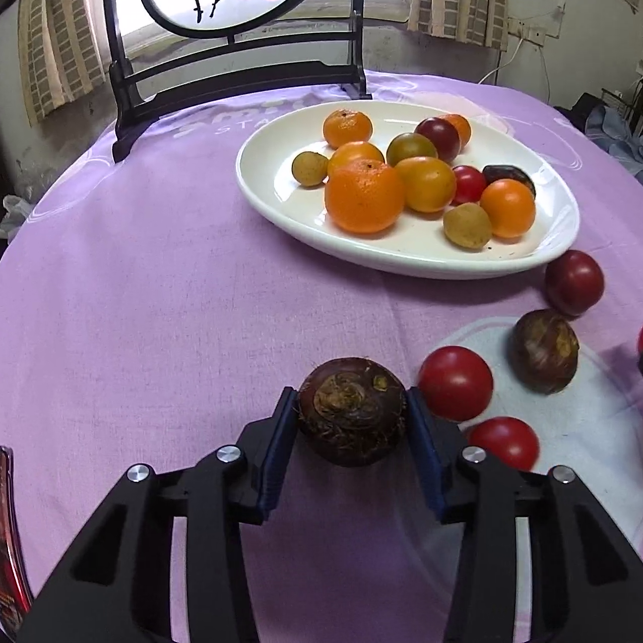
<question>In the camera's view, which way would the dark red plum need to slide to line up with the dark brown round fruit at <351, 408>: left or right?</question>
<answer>left</answer>
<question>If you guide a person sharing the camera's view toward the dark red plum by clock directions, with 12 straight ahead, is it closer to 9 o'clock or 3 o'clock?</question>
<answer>3 o'clock</answer>
